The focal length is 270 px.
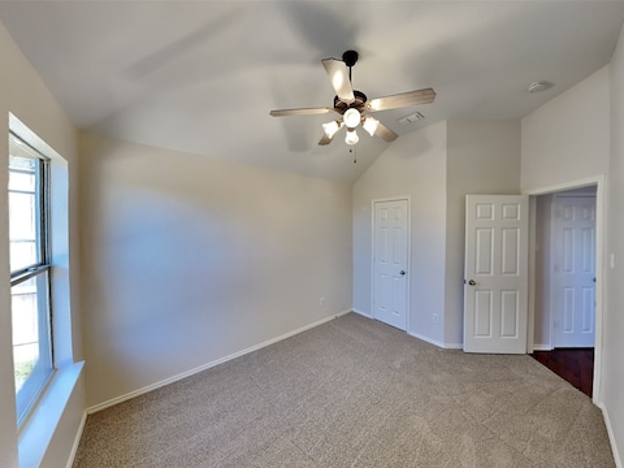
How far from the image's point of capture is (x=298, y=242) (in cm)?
394

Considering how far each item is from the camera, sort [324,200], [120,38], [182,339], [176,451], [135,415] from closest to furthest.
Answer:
[120,38] → [176,451] → [135,415] → [182,339] → [324,200]

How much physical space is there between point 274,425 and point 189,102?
8.82ft

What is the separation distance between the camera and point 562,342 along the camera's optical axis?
3021 millimetres

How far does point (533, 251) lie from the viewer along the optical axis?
2962mm

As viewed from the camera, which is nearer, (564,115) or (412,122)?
(564,115)

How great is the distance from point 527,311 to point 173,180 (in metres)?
4.18

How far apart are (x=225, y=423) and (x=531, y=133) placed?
4.22m

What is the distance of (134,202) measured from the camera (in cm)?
261

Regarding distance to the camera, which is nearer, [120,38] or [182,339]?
[120,38]

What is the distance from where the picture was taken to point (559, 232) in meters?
3.00

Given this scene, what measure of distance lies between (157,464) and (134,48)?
264 centimetres

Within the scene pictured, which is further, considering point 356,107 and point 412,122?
point 412,122

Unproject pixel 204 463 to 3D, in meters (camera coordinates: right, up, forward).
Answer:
(-0.69, -1.53, 1.87)

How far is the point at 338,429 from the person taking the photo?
204 centimetres

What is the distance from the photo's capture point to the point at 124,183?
2558mm

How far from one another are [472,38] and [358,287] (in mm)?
3702

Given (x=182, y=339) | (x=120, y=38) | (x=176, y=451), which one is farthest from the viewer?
(x=182, y=339)

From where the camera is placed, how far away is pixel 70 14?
4.72ft

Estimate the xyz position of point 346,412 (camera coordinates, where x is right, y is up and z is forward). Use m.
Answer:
(0.31, -1.49, 2.21)

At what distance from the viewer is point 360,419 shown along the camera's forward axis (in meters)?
2.13

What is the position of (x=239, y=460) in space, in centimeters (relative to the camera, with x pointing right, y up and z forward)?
(-46, -152, 186)

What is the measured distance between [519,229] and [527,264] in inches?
16.8
